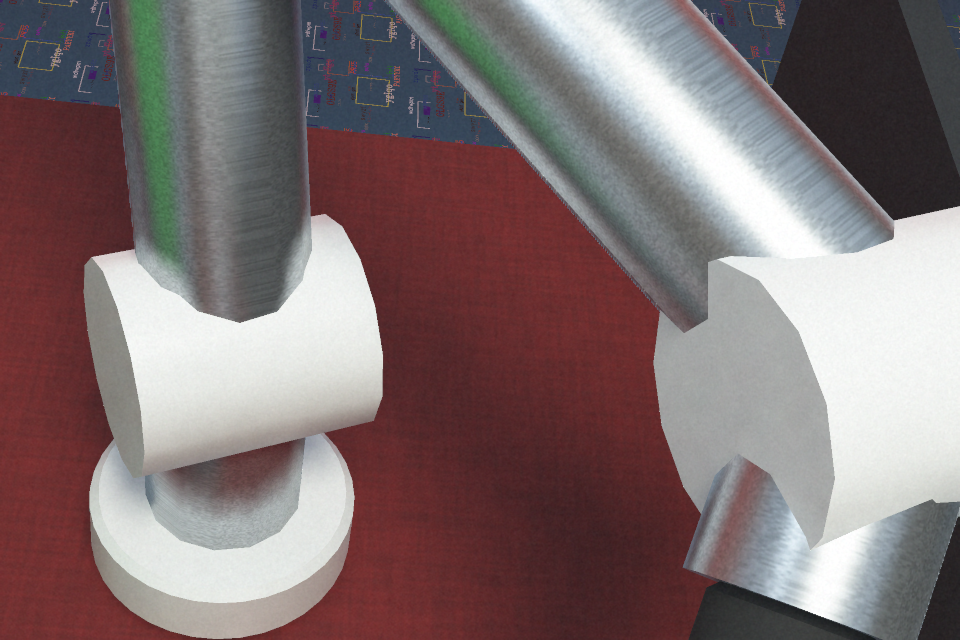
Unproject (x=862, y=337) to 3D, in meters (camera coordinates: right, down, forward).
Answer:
(0.099, 0.005, 0.408)

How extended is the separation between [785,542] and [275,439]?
0.256 metres

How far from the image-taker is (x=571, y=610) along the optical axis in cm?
72.0

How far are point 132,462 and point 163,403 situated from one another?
48 millimetres

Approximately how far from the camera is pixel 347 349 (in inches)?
23.88

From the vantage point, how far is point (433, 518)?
2.447ft

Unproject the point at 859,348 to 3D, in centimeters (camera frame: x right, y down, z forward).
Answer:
(9.8, 0.7, 40.7)

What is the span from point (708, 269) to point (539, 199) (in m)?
0.487

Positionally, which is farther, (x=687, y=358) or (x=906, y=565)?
(x=687, y=358)

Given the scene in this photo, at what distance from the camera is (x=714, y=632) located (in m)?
0.434

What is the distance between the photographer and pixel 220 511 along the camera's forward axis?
655 millimetres

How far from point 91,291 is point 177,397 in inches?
2.79

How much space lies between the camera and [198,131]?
0.553 m

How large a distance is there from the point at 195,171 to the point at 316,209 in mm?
326

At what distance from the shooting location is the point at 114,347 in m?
0.600

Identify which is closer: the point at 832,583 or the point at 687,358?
the point at 832,583

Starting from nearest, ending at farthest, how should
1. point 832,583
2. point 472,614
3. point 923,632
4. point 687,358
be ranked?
point 832,583 < point 687,358 < point 923,632 < point 472,614

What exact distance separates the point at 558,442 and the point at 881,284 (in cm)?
38.3

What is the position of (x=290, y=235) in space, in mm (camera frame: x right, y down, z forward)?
(-71, -32, 590)

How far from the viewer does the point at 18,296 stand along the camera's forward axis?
0.807 metres

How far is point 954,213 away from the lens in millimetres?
458

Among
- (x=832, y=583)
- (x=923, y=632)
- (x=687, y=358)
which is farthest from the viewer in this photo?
(x=923, y=632)
